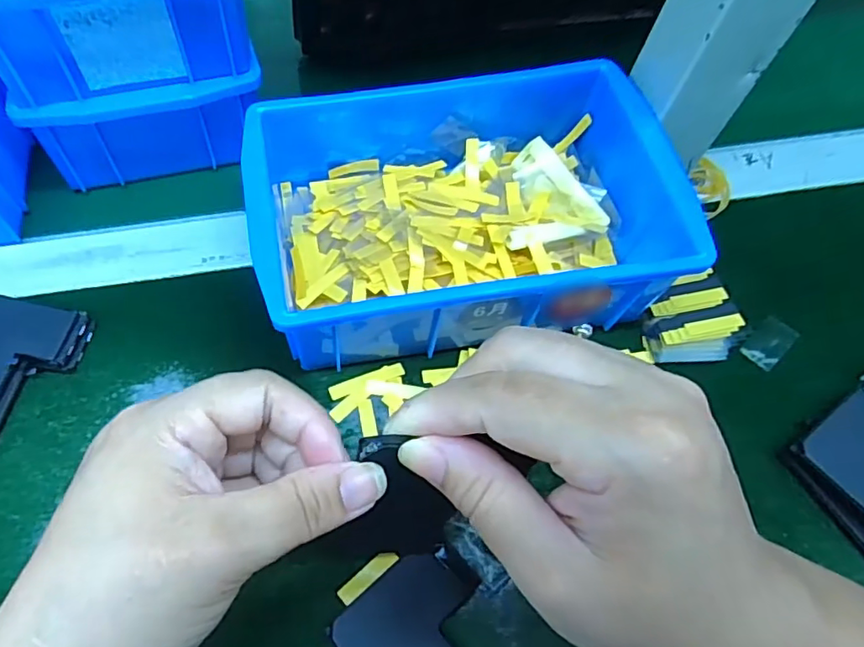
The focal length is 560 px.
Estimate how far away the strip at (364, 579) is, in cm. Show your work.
Edges: (341, 601), (394, 553)
True size ≈ 3.1 cm
Size in the image = √((394 - 341)² + (601 - 553)²) = 72 px
Depth = focal length × true size / size in the image = 560 × 3.1 / 72 = 24.1 cm
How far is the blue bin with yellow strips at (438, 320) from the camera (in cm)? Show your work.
Edges: (248, 249), (693, 186)
True size ≈ 23.5 cm
Size in the image = √((693 - 248)² + (249 - 186)²) = 449 px
Depth = focal length × true size / size in the image = 560 × 23.5 / 449 = 29.3 cm
